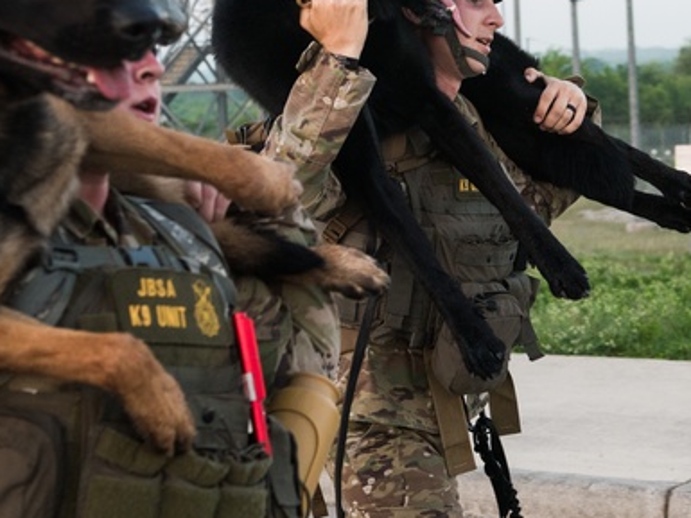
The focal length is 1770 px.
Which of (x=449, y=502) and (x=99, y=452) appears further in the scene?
(x=449, y=502)

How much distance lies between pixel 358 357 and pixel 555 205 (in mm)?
974

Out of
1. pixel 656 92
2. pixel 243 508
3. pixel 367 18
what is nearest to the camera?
pixel 243 508

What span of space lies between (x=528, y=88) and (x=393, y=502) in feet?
3.34

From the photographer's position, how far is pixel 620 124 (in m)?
61.6

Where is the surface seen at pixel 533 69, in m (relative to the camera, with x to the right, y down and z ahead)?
(0.44, -0.44, 4.08)

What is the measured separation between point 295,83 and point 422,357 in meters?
0.65

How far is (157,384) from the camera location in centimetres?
211

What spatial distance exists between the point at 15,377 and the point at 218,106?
45489mm

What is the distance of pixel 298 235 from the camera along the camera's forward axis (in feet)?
8.71

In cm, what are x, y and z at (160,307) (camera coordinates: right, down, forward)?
(-23, 6, 224)

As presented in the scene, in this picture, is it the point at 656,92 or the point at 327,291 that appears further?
the point at 656,92

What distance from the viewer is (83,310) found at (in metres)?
2.22

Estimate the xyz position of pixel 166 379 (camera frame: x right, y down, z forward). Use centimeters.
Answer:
(-21, 14, 212)

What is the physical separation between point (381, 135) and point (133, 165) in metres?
1.48

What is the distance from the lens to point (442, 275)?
11.6 ft

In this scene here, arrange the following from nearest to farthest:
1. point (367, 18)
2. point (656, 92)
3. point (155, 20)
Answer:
point (155, 20) → point (367, 18) → point (656, 92)

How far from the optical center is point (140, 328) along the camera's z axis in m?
2.22

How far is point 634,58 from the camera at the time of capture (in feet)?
123

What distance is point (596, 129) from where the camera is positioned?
13.6 feet

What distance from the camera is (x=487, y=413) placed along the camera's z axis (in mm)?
4004

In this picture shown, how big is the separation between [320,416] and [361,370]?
1.13 m

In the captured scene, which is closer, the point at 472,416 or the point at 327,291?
the point at 327,291
